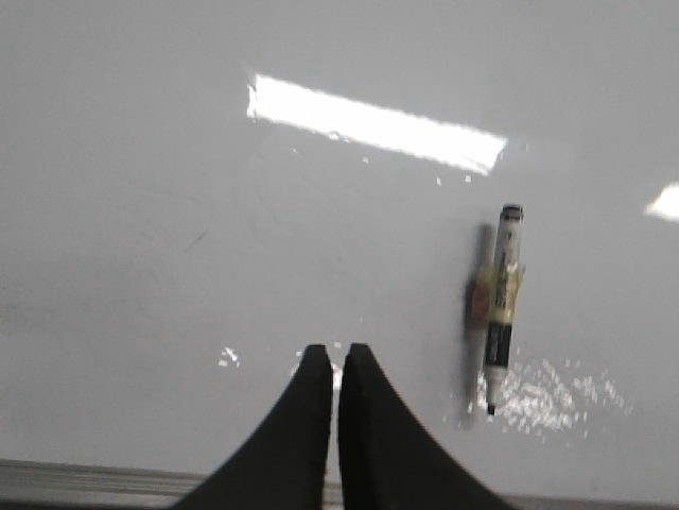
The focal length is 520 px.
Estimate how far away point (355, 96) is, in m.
0.36
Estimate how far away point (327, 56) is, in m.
0.36
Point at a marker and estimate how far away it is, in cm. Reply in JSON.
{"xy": [507, 273], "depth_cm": 31.7}
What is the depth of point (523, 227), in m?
0.38
